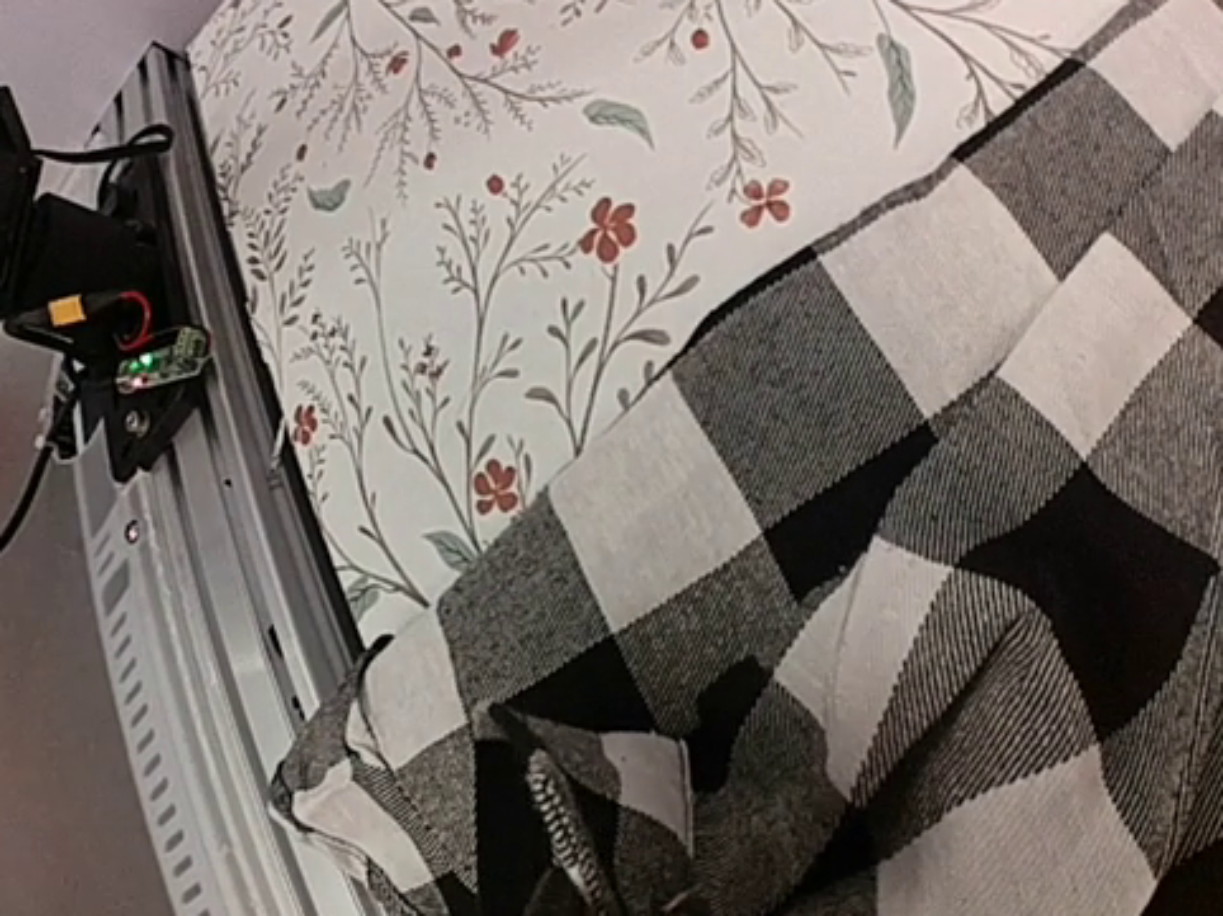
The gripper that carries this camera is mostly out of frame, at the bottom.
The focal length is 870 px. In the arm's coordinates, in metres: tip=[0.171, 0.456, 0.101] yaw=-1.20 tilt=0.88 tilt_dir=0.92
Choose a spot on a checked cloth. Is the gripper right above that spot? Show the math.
Checked cloth: at (929, 701)
Spot straight below the gripper: (805, 817)
Gap right in the image ~ 0.026 m
Gap up in the image ~ 0.020 m
Image right, in the arm's axes = (cos(yaw), sin(yaw)) = (cos(-1.20), sin(-1.20)) = (0.362, -0.932)
Image up, in the arm's axes = (-sin(yaw), cos(yaw)) = (0.932, 0.362)
Move = gap right * image right + gap up * image up = 0.026 * (0.362, -0.932) + 0.020 * (0.932, 0.362) = (0.028, -0.017) m
New position = tip + move = (0.171, 0.456) + (0.028, -0.017) = (0.199, 0.439) m
Length of the move = sqrt(0.028**2 + (-0.017)**2) = 0.033 m
Lined up (within 0.02 m)? 0.033 >= 0.02, so no
